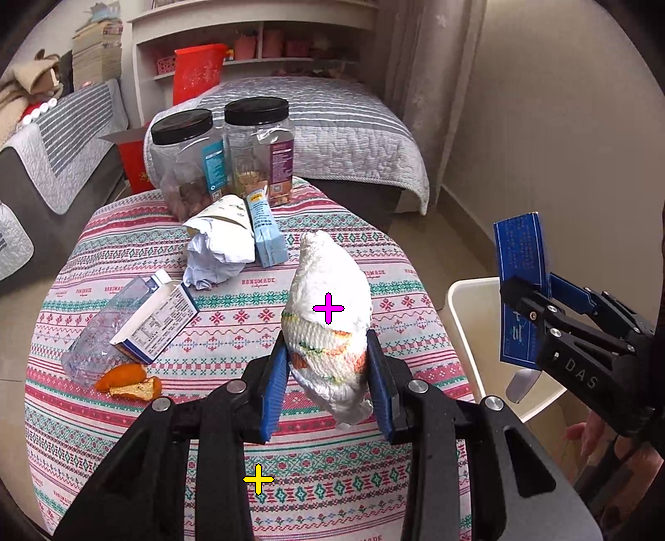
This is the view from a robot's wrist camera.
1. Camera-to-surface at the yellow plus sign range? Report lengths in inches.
6.7 inches
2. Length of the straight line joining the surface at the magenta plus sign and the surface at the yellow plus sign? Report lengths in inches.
7.6 inches
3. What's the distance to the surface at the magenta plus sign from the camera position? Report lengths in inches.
4.0 inches
